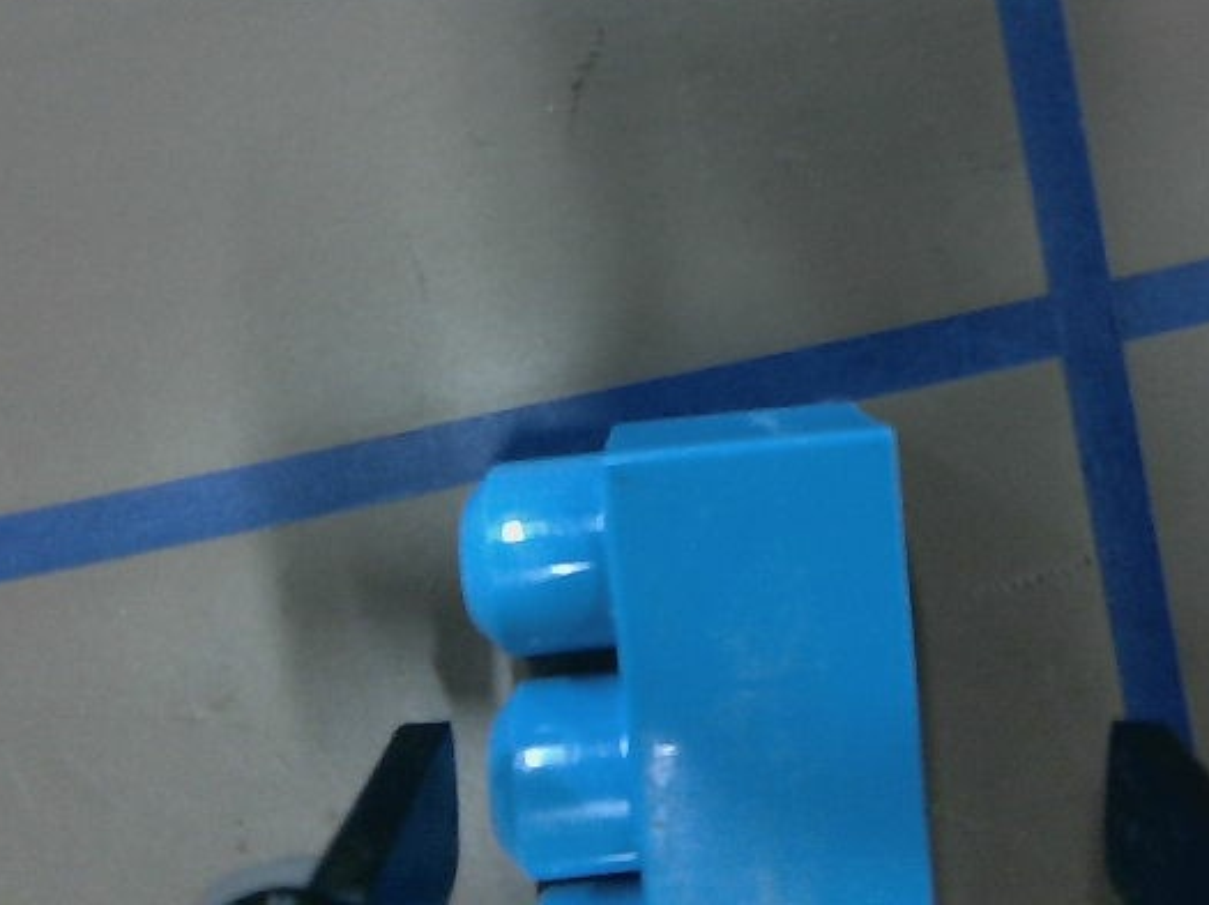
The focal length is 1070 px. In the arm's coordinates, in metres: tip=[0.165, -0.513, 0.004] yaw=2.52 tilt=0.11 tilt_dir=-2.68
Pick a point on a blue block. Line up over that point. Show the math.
Blue block: pixel (724, 549)
Where the gripper would land: (789, 739)
Gap right in the picture: about -0.011 m
Gap up in the picture: about 0.034 m
Picture right, in the arm's axes = (cos(yaw), sin(yaw)) = (cos(2.52), sin(2.52)) = (-0.813, 0.582)
Picture up, in the arm's axes = (-sin(yaw), cos(yaw)) = (-0.582, -0.813)
Move = gap right * picture right + gap up * picture up = -0.011 * (-0.813, 0.582) + 0.034 * (-0.582, -0.813) = (-0.011, -0.034) m
New position = tip + move = (0.165, -0.513) + (-0.011, -0.034) = (0.154, -0.547) m
Distance to move = sqrt((-0.011)^2 + (-0.034)^2) = 0.036 m
Lined up before the move (within 0.02 m)? 0.036 >= 0.02, so no
